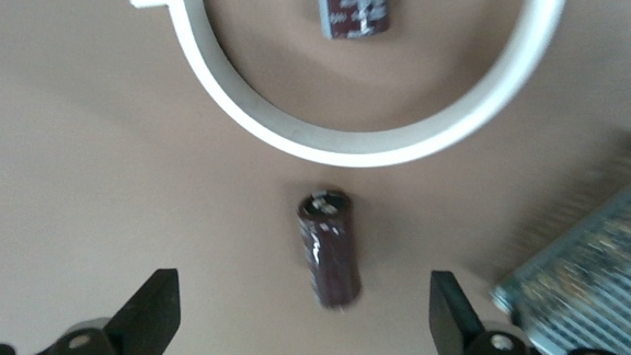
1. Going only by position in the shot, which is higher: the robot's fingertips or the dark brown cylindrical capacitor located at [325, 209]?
The dark brown cylindrical capacitor located at [325, 209].
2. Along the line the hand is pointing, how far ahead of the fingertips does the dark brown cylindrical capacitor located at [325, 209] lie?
Around 2.5 inches.
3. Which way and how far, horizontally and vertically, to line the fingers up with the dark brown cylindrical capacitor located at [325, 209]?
Right 0.3 inches / up 0.6 inches.
